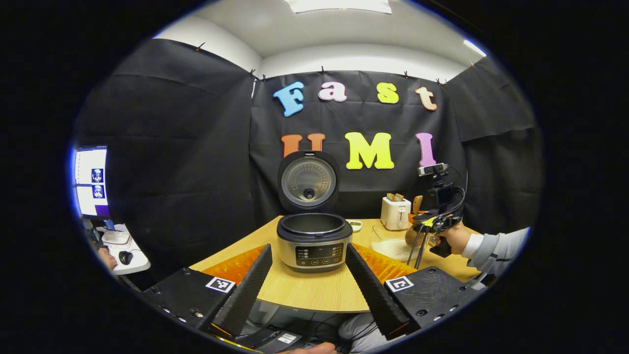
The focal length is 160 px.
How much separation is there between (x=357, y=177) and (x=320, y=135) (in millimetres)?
424

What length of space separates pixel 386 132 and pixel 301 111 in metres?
0.668

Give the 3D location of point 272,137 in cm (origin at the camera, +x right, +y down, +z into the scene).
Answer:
(-30.9, -34.8, 111.9)

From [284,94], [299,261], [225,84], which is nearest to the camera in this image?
[299,261]

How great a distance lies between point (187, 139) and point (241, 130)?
436 mm

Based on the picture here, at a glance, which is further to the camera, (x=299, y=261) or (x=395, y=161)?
(x=395, y=161)

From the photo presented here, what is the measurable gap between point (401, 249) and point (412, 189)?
0.747m

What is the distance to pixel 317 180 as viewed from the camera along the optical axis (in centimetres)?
56.1

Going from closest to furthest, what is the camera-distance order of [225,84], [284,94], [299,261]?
1. [299,261]
2. [225,84]
3. [284,94]

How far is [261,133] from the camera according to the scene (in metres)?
1.108

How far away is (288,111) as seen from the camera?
3.655 ft

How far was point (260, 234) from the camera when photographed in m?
0.659

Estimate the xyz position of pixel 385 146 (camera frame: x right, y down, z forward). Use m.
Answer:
(0.513, -0.264, 1.026)

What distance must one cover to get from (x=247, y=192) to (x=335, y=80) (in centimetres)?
123.8

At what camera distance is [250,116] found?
1.101 metres

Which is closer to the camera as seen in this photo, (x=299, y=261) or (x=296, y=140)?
(x=299, y=261)

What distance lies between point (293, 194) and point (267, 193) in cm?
65.4

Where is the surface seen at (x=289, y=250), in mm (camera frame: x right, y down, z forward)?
(-63, 208, 357)

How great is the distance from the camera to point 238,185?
1.006 meters

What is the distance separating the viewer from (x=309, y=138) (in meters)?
1.095

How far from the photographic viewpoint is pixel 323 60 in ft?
3.525

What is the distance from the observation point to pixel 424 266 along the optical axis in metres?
0.320

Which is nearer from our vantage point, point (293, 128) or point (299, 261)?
point (299, 261)
